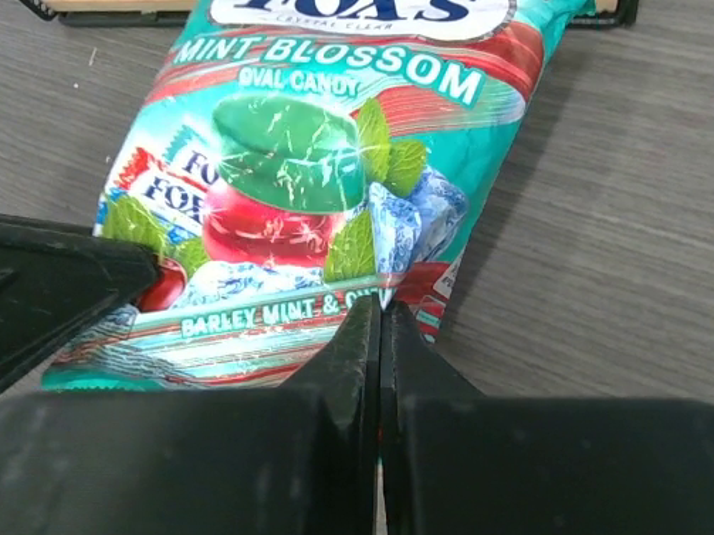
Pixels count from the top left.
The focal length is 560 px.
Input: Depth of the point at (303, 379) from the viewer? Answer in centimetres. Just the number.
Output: 9.3
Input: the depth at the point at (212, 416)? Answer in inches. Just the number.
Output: 1.5
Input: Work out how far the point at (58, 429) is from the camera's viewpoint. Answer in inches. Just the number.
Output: 1.4
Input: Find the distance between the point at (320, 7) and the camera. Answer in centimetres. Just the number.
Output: 16.5
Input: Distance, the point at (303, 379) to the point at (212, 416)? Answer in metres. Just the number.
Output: 0.057
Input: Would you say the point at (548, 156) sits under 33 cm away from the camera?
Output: yes
